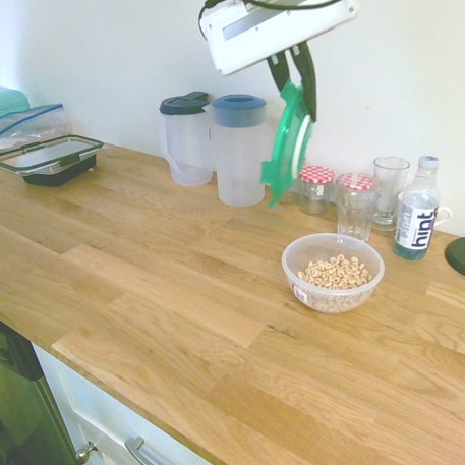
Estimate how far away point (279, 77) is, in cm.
52.1
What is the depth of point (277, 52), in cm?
50.8
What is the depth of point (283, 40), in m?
0.492
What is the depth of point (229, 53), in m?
0.525
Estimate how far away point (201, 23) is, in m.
0.537
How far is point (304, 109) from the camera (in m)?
0.538
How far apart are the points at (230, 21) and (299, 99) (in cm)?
13.1
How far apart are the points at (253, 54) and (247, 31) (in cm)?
2.8
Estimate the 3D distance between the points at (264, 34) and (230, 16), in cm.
5.0
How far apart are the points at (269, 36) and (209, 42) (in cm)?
8.7
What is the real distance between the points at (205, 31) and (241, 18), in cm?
5.5
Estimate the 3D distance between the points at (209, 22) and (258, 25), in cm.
7.1
